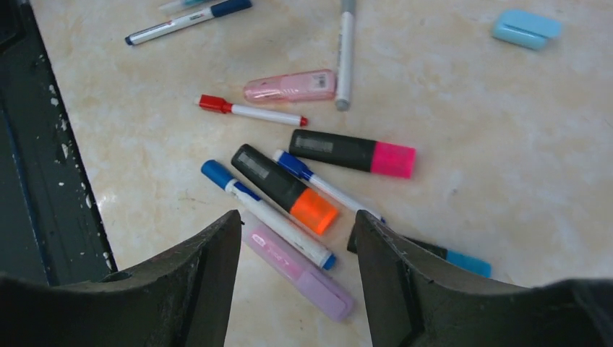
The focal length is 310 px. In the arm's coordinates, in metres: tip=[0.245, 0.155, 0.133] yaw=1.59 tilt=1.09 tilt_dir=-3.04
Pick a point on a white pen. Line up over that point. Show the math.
White pen: pixel (147, 32)
Where the gripper would land: (320, 228)
Offset right in the picture ≈ -0.182 m
Offset up in the picture ≈ 0.204 m
Picture right, in the arm's axes = (cos(yaw), sin(yaw)) = (cos(1.59), sin(1.59)) = (-0.019, 1.000)
Picture up, in the arm's axes = (-sin(yaw), cos(yaw)) = (-1.000, -0.019)
Move = offset right · picture right + offset up · picture up = -0.182 · (-0.019, 1.000) + 0.204 · (-1.000, -0.019) = (-0.201, -0.186) m
Target = tip + move = (0.245, 0.155) + (-0.201, -0.186) = (0.044, -0.031) m
Distance to move = √((-0.201)² + (-0.186)²) = 0.274 m
Already lined up (within 0.02 m)? 0.274 ≥ 0.02, so no
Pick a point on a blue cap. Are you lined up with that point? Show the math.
Blue cap: pixel (522, 28)
Where the gripper would land: (320, 228)
Offset right in the picture ≈ 0.166 m
Offset up in the picture ≈ 0.159 m
Picture right, in the arm's axes = (cos(yaw), sin(yaw)) = (cos(1.59), sin(1.59)) = (-0.019, 1.000)
Picture up, in the arm's axes = (-sin(yaw), cos(yaw)) = (-1.000, -0.019)
Move = offset right · picture right + offset up · picture up = 0.166 · (-0.019, 1.000) + 0.159 · (-1.000, -0.019) = (-0.162, 0.163) m
Target = tip + move = (0.245, 0.155) + (-0.162, 0.163) = (0.083, 0.318) m
Distance to move = √((-0.162)² + 0.163²) = 0.230 m
Lined up (within 0.02 m)? 0.230 ≥ 0.02, so no
